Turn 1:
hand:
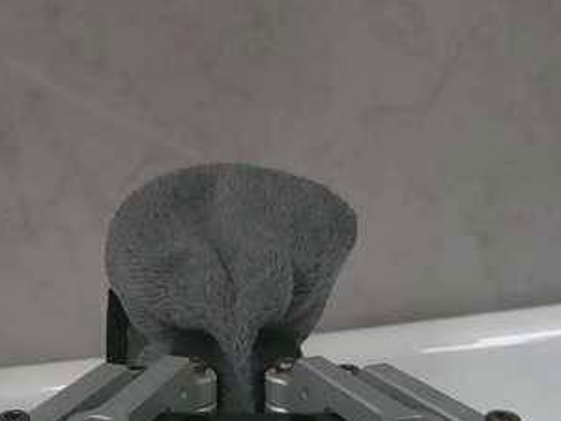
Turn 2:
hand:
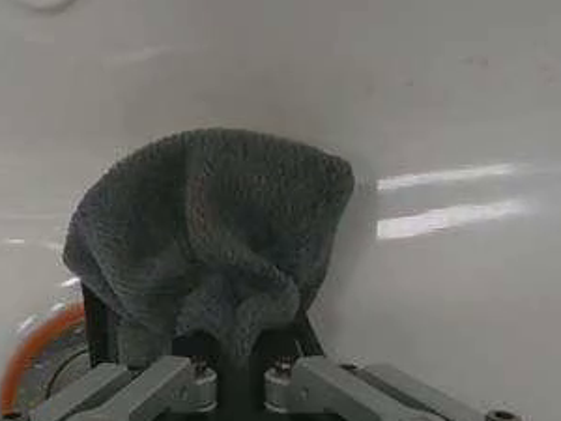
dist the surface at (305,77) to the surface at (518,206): 0.081 m
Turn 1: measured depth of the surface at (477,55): 0.307 m
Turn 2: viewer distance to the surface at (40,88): 0.242 m
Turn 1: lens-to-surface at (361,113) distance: 0.317 m
